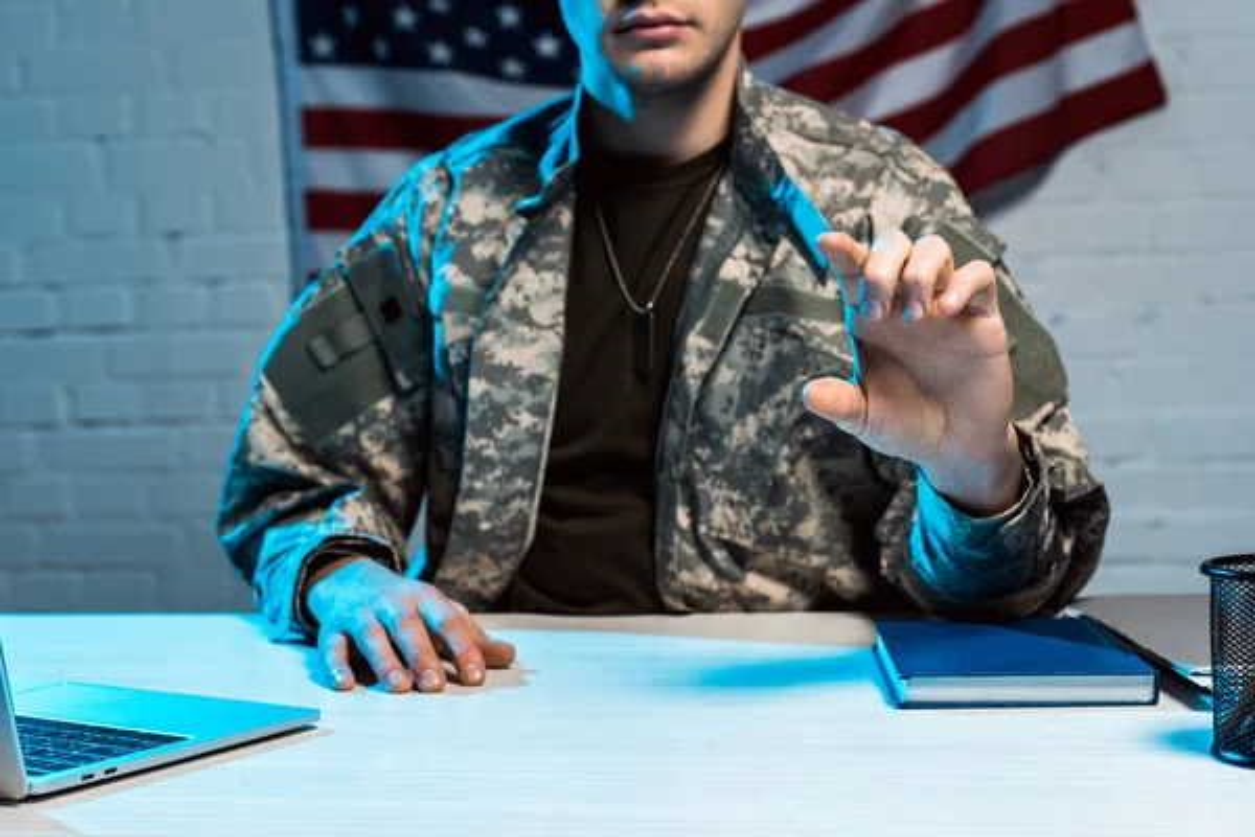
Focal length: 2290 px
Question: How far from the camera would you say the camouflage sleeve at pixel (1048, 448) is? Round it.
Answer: Roughly 5 feet

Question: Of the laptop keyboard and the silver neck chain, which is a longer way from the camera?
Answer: The silver neck chain

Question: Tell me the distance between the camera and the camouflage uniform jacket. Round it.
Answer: Roughly 6 feet

